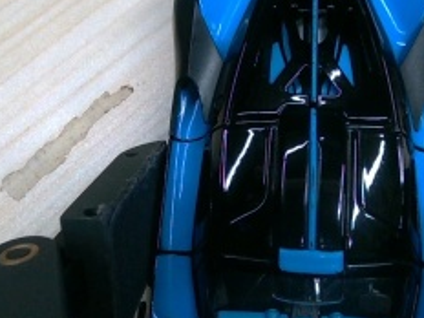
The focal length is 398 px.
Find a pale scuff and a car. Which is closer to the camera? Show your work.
Pale scuff: at (66, 145), depth ≈ 11.5 cm
Car: at (313, 141), depth ≈ 6.9 cm
Compare the depths: 6.9 < 11.5
Closer: car
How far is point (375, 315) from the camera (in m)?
0.067
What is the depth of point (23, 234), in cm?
10.9
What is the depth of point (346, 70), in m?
0.074
